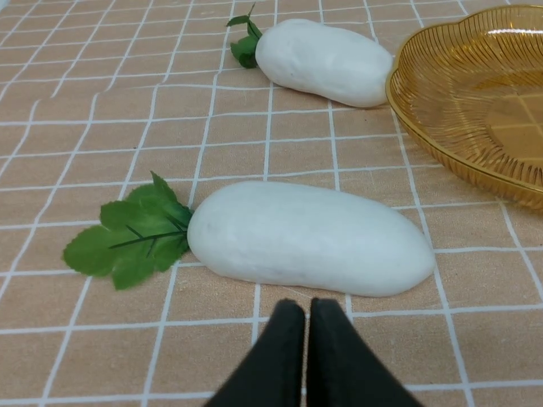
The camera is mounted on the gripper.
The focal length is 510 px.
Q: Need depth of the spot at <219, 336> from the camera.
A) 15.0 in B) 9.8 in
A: B
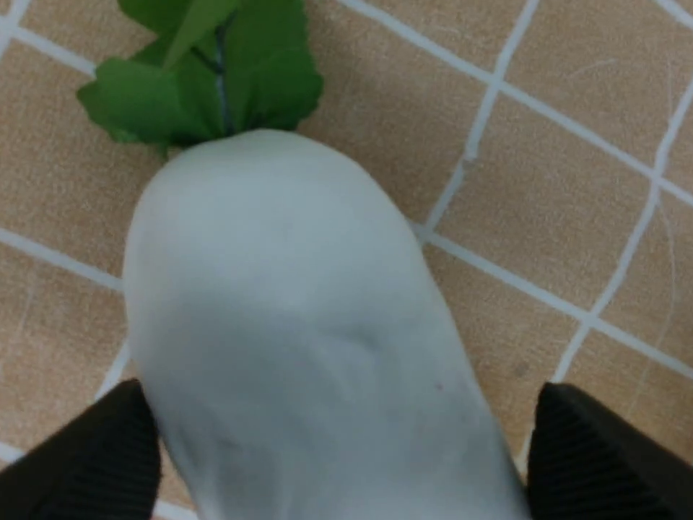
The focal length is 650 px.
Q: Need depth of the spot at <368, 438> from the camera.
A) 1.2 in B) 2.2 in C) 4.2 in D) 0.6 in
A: C
